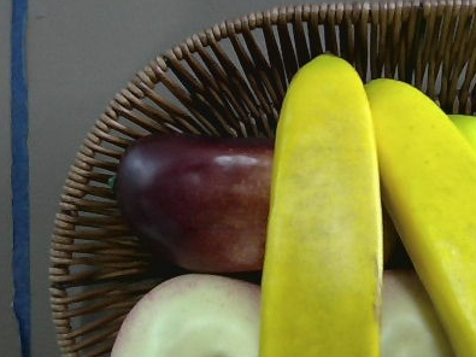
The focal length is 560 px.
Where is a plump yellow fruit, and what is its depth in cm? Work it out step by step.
Pixel: (322, 273)
Opposite edges: (264, 264), (381, 267)
Span in the image = sqrt((381 - 264)^2 + (267 - 264)^2) = 117 px
Actual span ≈ 3.7 cm
Depth = focal length * actual span / span in the image = 560 * 3.7 / 117 = 17.7 cm
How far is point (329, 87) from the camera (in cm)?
20.0
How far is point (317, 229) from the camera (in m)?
0.17
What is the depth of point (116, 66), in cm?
28.8
